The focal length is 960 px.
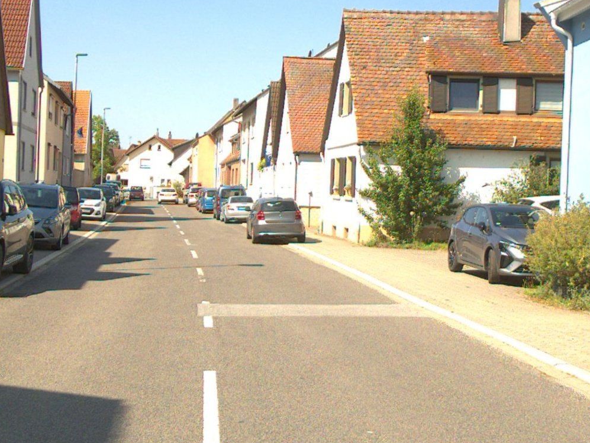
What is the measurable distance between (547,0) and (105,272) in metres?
11.6

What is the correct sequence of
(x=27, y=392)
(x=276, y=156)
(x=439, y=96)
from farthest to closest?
(x=276, y=156) > (x=439, y=96) > (x=27, y=392)

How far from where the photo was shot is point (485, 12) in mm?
33380

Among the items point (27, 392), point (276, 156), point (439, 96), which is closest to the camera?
point (27, 392)

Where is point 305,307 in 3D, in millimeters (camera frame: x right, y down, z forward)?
(153, 1203, 14090)

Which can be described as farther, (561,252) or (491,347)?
(561,252)

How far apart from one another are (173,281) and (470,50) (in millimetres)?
17736

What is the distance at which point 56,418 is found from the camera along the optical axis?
678 cm

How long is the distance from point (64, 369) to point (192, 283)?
870 centimetres

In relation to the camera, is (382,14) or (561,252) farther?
(382,14)

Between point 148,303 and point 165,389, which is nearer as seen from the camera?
point 165,389

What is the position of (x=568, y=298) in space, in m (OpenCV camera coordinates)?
(4.15, 1.11, 14.53)

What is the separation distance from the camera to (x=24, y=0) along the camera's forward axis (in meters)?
46.1

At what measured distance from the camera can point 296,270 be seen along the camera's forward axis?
2026 centimetres

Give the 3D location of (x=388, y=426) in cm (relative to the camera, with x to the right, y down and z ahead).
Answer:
(65, 136, 668)

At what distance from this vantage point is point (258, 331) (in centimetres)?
1133

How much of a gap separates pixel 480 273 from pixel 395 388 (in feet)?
39.0

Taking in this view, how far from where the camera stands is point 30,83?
157 feet

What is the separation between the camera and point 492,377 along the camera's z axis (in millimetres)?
8562

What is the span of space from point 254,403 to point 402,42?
26.9m

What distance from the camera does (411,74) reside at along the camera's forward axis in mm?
32175

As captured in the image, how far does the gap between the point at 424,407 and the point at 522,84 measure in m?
25.0

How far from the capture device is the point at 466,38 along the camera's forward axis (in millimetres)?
32805
